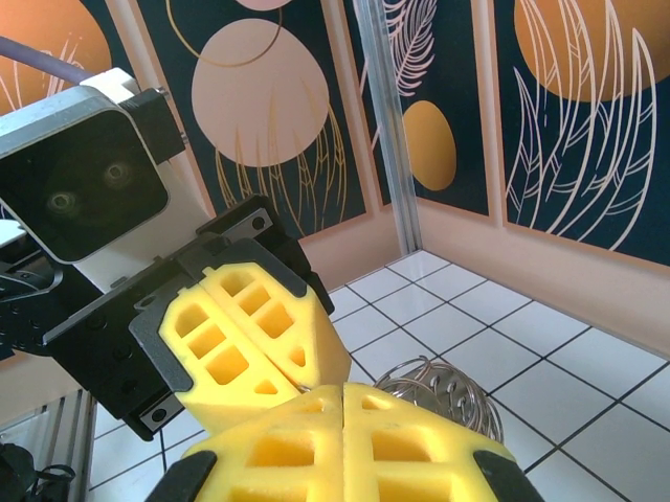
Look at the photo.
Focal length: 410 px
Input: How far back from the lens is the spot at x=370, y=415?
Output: approximately 74 mm
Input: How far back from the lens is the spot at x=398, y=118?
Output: approximately 850 mm
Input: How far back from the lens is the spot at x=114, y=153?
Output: approximately 127 mm
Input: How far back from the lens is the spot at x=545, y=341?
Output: approximately 587 mm
